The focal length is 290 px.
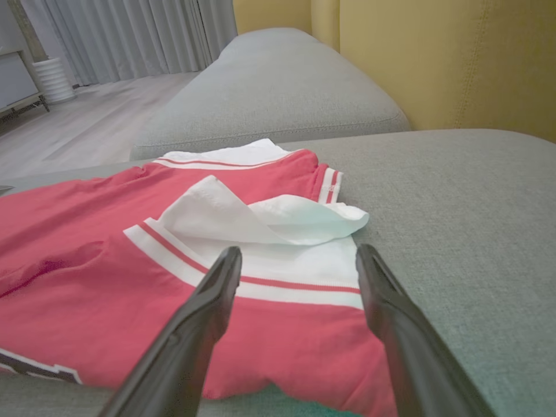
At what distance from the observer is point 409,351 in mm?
64

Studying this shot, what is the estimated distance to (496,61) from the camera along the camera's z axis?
0.413m

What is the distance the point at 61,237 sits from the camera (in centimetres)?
22.2

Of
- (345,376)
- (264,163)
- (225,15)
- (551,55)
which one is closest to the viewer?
(345,376)

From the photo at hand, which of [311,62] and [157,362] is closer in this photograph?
[157,362]

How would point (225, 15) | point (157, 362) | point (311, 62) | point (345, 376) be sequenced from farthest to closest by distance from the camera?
point (225, 15)
point (311, 62)
point (345, 376)
point (157, 362)

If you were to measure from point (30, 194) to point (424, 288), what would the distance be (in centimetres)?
35.8

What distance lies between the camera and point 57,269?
172mm

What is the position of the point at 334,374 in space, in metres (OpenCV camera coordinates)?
(0.022, 0.065, 0.105)

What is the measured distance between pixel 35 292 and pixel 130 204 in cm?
10.1

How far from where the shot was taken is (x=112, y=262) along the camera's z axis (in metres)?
0.163

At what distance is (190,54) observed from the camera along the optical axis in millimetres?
3225

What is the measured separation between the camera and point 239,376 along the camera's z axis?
0.374 ft

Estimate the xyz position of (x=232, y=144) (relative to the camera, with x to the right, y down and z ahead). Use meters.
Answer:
(-0.082, -0.115, 0.538)

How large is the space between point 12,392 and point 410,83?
704 millimetres

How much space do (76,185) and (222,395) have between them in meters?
0.264

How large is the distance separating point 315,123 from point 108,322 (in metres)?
0.460

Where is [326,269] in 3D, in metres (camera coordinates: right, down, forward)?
(0.027, 0.035, 0.157)

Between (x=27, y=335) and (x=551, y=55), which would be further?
(x=551, y=55)

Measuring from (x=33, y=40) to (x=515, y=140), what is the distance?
3.734m

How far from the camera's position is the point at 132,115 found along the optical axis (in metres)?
2.060

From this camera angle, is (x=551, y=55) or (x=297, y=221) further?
(x=551, y=55)

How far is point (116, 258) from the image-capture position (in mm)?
164
